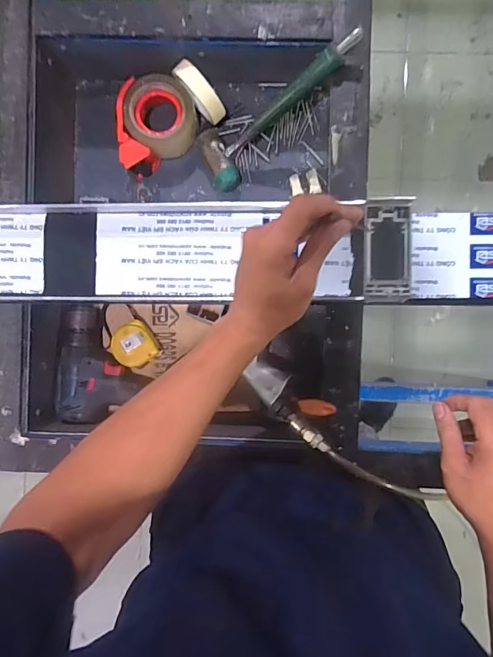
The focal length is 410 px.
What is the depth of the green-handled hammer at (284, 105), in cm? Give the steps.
Opposite edges: (358, 26), (218, 189)
True size parallel to the image plane ≈ 31.0 cm
Size in the image = √((358 − 218)² + (189 − 26)²) = 215 px
Distance from the camera = focal length × true size / size in the image = 410 × 31.0 / 215 = 59.1 cm
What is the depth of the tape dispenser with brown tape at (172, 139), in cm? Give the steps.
Opposite edges: (151, 73), (151, 173)
True size parallel to the image plane ≈ 15.7 cm
Size in the image = 173 − 73 = 100 px
Distance from the camera = focal length × true size / size in the image = 410 × 15.7 / 100 = 64.4 cm
